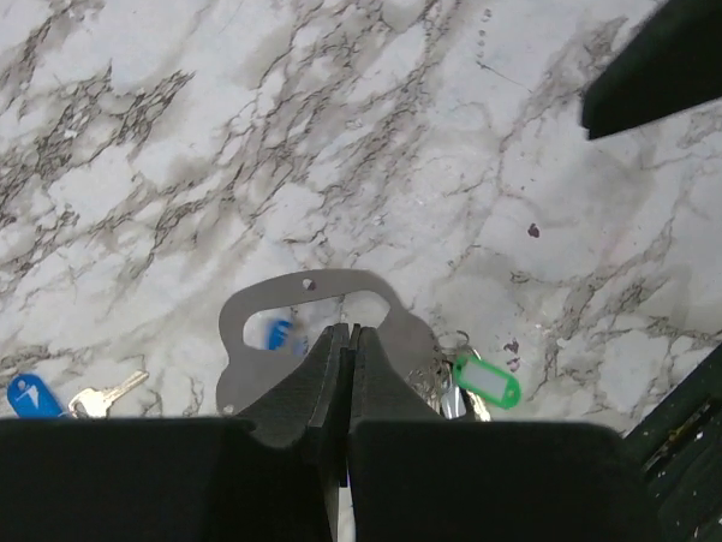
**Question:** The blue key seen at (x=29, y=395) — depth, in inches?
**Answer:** 11.9 inches.

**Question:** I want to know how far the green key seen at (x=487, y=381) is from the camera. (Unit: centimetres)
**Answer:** 29.8 centimetres.

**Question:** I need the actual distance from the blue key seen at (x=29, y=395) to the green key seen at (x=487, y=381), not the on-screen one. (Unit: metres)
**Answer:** 0.292 metres.

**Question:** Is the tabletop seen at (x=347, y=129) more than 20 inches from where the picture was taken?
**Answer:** No.

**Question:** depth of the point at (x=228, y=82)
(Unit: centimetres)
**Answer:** 32.6 centimetres.

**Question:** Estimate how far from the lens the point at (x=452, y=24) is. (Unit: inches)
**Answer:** 13.0 inches.

